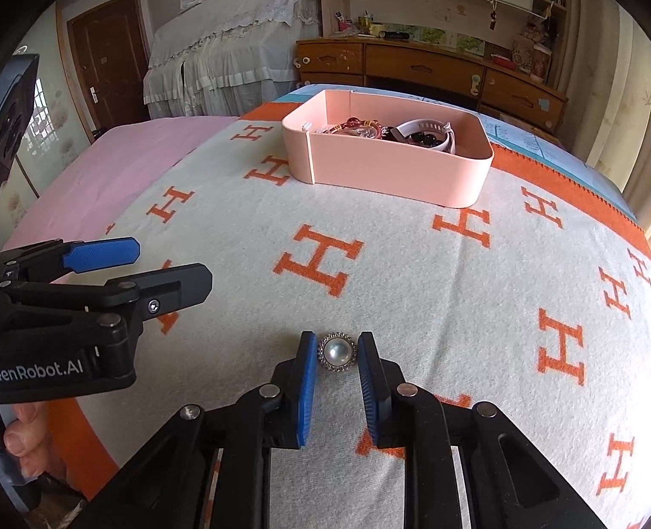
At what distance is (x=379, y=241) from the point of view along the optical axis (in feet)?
0.563

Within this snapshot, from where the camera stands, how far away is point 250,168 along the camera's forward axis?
0.805 ft

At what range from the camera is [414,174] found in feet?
0.588

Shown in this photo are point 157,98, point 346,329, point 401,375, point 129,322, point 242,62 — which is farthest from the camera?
point 157,98

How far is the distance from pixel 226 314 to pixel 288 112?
322 mm

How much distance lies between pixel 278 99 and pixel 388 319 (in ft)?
1.430

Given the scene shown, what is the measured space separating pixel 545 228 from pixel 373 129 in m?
0.186

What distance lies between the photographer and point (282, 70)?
41.45 inches

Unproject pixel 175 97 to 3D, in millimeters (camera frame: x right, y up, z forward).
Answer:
(-1065, 1196, 1349)

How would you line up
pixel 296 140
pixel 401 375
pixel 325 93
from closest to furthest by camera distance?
pixel 401 375 < pixel 296 140 < pixel 325 93

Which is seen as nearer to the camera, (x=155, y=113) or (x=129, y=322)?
(x=129, y=322)

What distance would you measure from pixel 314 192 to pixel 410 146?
0.280ft

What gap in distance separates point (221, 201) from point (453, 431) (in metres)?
0.229

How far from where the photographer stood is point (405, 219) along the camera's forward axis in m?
0.183

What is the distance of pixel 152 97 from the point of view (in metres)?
1.477

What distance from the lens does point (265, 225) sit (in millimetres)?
189

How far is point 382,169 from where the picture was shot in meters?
0.186

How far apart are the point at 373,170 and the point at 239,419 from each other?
182mm

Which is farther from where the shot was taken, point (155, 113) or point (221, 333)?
point (155, 113)

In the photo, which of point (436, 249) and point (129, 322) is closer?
point (129, 322)

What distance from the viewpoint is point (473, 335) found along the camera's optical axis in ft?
0.410

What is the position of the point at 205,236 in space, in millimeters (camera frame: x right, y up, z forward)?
(-94, 22, 189)

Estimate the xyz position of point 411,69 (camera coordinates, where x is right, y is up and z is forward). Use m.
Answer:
(0.335, 0.794, 0.801)
